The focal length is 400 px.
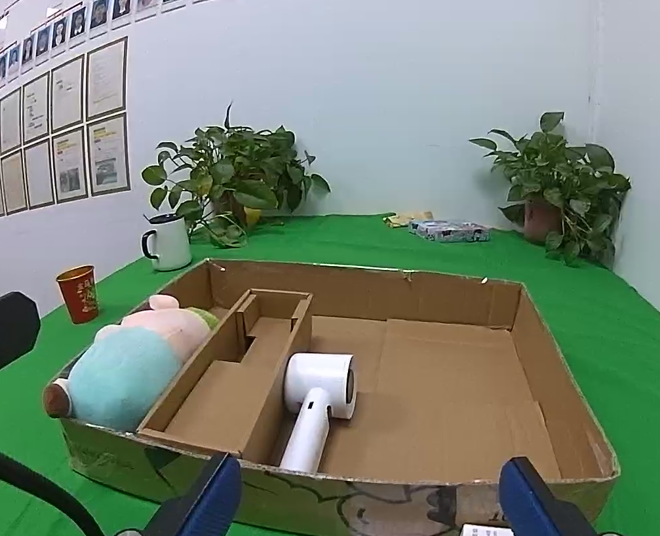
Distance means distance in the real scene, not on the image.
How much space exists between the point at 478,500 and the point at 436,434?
0.430 ft

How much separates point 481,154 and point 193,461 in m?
1.190

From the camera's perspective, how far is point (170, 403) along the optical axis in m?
0.280

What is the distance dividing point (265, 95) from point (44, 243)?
51.47 inches

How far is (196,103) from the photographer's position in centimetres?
130.0

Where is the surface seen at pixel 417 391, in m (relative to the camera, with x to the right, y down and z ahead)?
(0.087, 0.122, 0.381)

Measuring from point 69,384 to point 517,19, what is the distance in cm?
138.0

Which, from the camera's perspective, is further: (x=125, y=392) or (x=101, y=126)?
(x=101, y=126)

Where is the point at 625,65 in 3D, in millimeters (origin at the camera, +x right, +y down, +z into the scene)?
(744, -598, 762)

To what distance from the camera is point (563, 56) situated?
0.990 m

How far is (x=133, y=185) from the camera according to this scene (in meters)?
1.446

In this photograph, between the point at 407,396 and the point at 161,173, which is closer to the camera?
the point at 407,396

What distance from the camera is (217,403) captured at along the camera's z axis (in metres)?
0.298

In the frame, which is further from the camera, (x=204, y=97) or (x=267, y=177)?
(x=204, y=97)

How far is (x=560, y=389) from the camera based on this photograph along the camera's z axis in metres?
0.298

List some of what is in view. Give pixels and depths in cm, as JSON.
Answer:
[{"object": "white hair dryer", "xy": [318, 405], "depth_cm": 30.5}, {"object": "plush pig", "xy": [131, 367], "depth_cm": 26.9}, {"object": "white mug", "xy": [168, 243], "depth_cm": 79.7}, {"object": "red cup", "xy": [78, 292], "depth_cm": 56.9}, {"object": "shallow cardboard box", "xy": [418, 504], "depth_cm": 19.8}]

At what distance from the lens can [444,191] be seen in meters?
1.226

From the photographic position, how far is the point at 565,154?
0.912 metres
